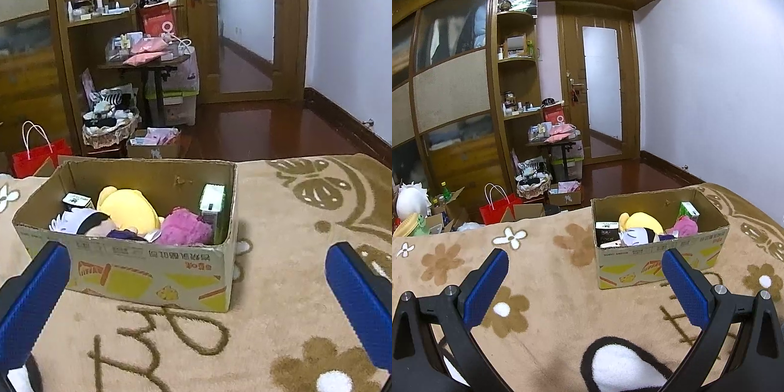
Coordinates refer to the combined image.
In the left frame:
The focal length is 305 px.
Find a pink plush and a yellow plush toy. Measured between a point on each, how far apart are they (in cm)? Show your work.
Pink plush: pixel (187, 229), depth ≈ 32.4 cm
Yellow plush toy: pixel (128, 207), depth ≈ 37.9 cm
Gap in the image plane ≈ 7.9 cm
Depth gap = 37.9 − 32.4 = 5.5 cm
Total distance = √(gap in the image plane² + depth gap²) = √(7.9² + 5.5²) = 9.6 cm
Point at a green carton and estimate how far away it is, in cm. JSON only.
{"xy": [214, 202], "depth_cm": 35.7}
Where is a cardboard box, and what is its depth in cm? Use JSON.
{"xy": [145, 281], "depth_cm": 29.4}
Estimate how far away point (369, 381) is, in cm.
20.2
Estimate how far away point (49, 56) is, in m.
1.345
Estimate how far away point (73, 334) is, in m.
0.282
